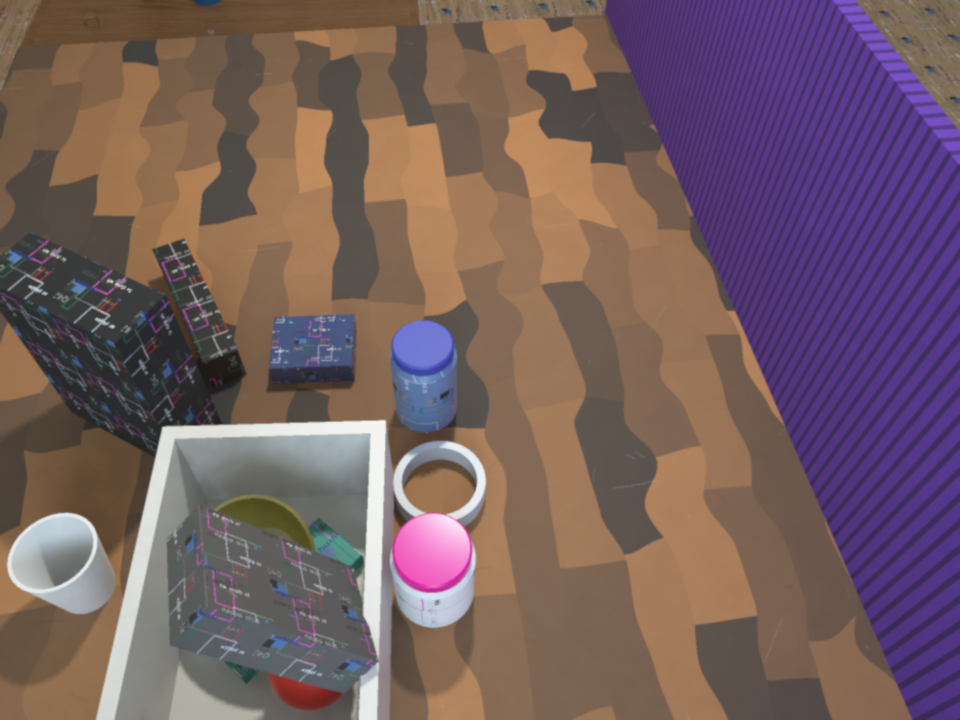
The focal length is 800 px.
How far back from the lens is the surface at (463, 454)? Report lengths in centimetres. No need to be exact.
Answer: 82 centimetres.
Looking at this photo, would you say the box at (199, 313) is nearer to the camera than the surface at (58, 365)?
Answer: Nope.
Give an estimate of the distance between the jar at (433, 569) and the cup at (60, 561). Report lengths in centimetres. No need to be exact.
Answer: 36 centimetres.
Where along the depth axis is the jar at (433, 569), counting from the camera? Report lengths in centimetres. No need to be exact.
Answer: 67 centimetres.
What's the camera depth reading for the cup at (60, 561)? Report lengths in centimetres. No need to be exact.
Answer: 74 centimetres.
